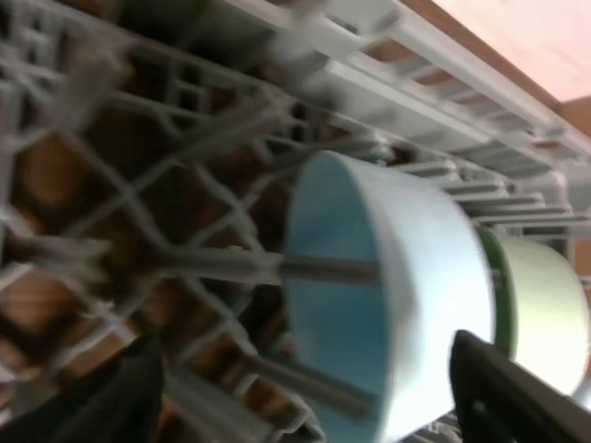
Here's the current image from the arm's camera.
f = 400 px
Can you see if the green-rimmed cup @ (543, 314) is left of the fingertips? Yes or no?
no
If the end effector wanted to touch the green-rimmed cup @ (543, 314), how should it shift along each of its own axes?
5.3 inches right, 2.8 inches down, 4.3 inches forward
